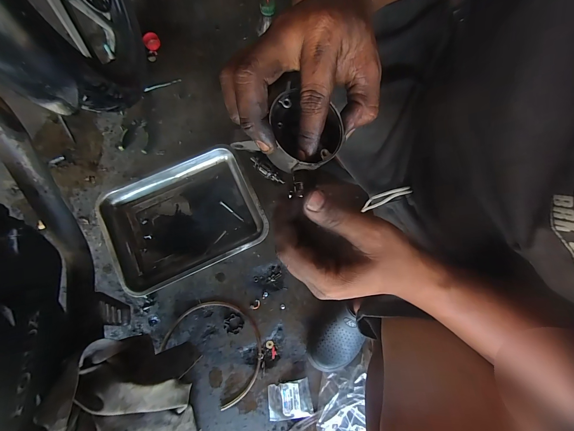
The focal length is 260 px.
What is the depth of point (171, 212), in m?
0.60
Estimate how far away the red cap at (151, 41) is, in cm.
71.2
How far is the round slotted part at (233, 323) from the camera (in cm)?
59.5
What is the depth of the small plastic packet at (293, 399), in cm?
56.5
